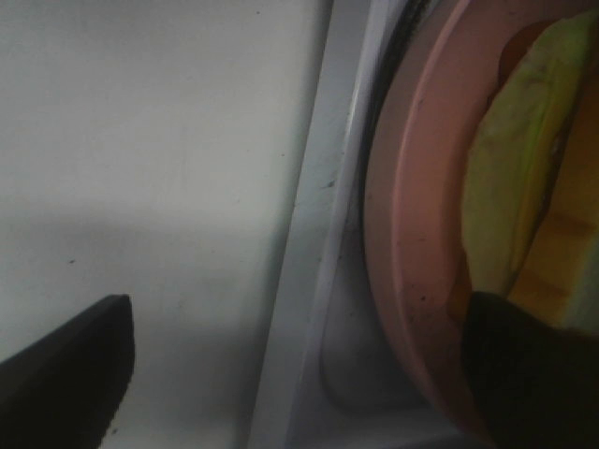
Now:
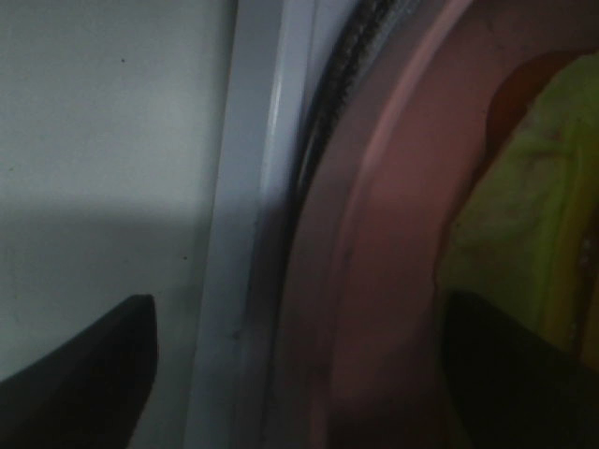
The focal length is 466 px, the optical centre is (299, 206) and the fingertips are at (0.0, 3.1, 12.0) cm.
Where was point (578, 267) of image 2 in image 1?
[550, 155]
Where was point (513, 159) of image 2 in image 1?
[517, 81]
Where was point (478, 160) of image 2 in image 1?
[493, 87]
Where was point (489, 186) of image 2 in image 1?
[502, 99]
